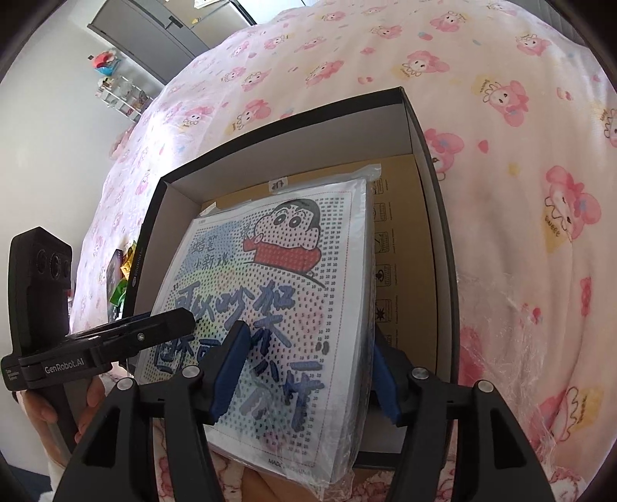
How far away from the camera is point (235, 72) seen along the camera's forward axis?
1.620 ft

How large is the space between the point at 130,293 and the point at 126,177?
72.4cm

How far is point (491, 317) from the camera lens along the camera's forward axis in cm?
14.2

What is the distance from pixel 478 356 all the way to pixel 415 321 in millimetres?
63

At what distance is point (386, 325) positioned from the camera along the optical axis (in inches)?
6.80

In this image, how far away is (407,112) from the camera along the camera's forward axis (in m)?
0.148

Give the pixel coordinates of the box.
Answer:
(420, 128)

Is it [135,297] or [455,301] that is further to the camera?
[135,297]

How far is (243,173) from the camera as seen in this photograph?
0.810ft

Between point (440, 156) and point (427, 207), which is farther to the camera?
point (440, 156)

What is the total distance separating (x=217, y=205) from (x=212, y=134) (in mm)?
221

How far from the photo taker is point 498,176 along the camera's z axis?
0.531ft

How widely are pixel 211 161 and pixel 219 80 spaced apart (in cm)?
53.5

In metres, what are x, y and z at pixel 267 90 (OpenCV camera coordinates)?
(-0.076, -0.348, 0.383)

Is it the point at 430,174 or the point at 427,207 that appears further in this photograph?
the point at 427,207

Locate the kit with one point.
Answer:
(278, 294)

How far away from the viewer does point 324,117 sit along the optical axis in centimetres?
16.9

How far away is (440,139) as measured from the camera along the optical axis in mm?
202

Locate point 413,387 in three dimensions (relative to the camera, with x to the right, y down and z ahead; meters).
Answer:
(0.038, 0.044, 0.070)
